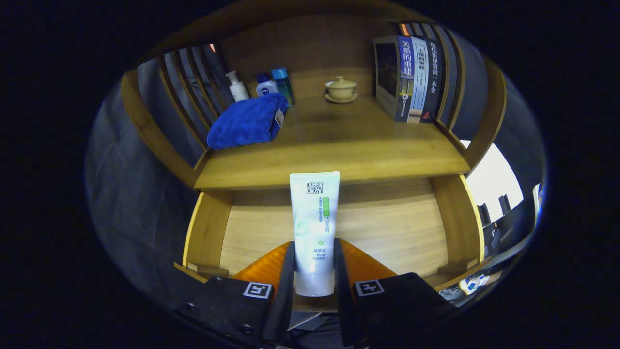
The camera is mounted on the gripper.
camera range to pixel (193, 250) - 21.0 cm.
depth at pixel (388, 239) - 26.4 cm.
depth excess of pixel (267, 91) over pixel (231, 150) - 5.2 cm.
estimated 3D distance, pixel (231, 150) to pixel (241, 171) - 9.8 cm.
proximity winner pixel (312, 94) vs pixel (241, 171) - Pixel (241, 171).
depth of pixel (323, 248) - 12.0 cm.
